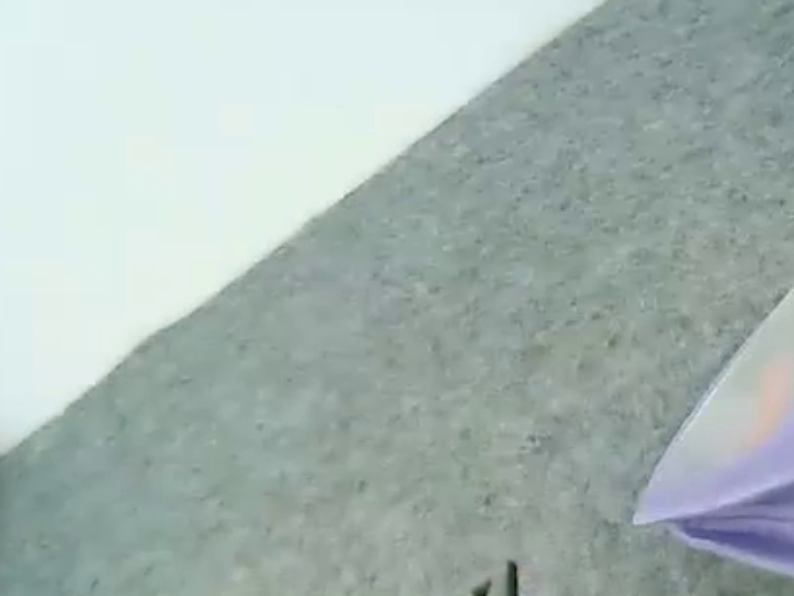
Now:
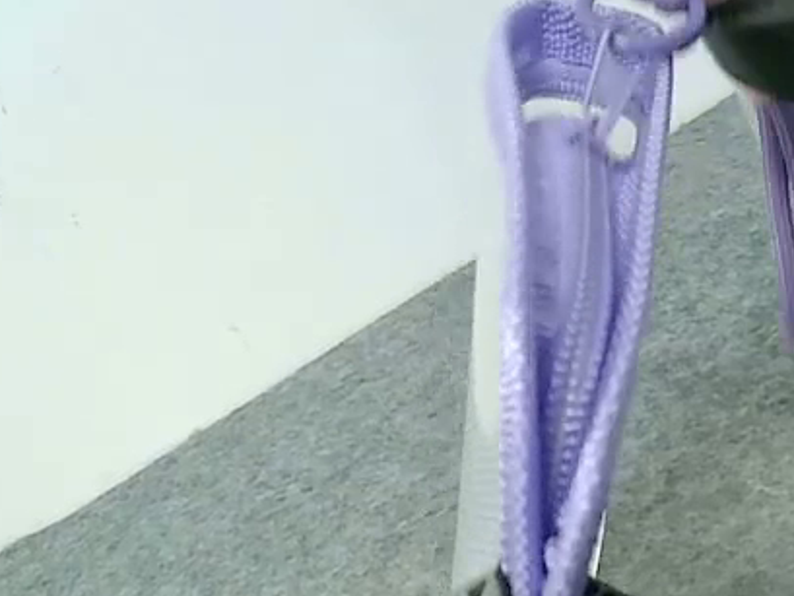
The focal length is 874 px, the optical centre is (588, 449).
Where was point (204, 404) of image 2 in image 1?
[316, 189]
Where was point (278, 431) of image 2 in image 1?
[397, 222]
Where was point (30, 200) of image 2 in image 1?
out of view
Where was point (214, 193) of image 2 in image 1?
out of view
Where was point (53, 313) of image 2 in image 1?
[151, 93]
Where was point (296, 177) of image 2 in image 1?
out of view
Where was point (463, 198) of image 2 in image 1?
out of view
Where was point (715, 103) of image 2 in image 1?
out of view
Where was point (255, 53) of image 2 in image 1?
out of view
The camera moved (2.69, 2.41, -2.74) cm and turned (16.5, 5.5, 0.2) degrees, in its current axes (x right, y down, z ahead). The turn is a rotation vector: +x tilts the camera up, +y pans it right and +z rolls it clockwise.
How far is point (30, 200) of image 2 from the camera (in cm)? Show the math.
Match in image 1: out of view, so can't triangulate
Depth by eye ≈ 41.1 cm
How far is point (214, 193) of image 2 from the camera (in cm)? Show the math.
Match in image 1: out of view, so can't triangulate
Depth by eye ≈ 45.2 cm
